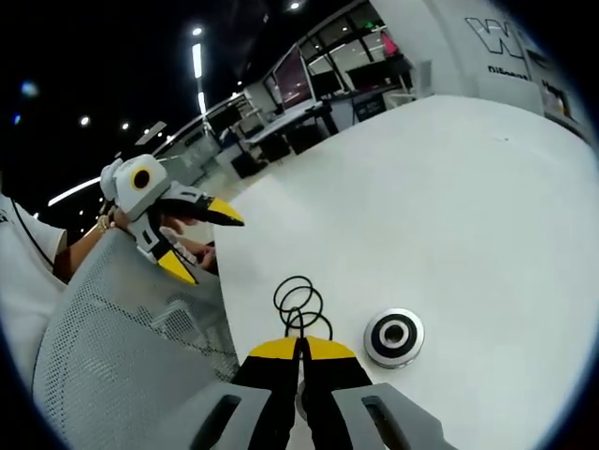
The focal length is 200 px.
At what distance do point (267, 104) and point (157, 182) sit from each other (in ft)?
18.036

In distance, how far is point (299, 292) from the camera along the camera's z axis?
0.193 metres

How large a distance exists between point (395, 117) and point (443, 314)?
23.63 inches

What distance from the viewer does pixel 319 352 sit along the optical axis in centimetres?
8.3

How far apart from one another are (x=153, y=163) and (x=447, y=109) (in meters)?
0.773

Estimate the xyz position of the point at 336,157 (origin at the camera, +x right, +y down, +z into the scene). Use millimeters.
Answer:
(75, -173, 405)

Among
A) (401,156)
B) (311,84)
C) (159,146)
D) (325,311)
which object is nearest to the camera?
(325,311)

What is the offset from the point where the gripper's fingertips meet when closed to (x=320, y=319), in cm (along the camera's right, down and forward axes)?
(1.2, 0.9, 3.5)

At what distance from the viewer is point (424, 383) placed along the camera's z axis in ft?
0.280

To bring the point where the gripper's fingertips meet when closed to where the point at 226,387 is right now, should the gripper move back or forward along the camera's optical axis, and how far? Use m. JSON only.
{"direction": "back", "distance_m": 0.077}

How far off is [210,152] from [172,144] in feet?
3.739

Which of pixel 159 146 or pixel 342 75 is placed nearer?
pixel 342 75

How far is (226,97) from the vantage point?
13.040ft

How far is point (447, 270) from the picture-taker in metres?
0.135

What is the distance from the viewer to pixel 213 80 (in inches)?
116.19

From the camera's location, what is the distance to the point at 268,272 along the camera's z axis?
0.767 ft

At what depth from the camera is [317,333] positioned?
152mm

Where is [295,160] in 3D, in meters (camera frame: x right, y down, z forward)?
(-0.019, -0.209, 0.515)

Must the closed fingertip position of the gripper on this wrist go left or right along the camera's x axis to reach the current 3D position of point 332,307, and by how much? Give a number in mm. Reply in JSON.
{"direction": "right", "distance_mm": 23}

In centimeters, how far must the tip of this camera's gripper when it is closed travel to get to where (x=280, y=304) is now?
7.0

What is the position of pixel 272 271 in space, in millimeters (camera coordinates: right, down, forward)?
(-35, 41, 231)

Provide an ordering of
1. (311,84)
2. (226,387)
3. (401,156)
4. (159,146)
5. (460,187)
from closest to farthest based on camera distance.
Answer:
(226,387) < (460,187) < (401,156) < (311,84) < (159,146)

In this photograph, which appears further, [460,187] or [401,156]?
[401,156]

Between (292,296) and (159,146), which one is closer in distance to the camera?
(292,296)

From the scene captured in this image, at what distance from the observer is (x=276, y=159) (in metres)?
3.297

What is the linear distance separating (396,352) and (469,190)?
8.44 inches

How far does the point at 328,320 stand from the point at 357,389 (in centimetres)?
10.7
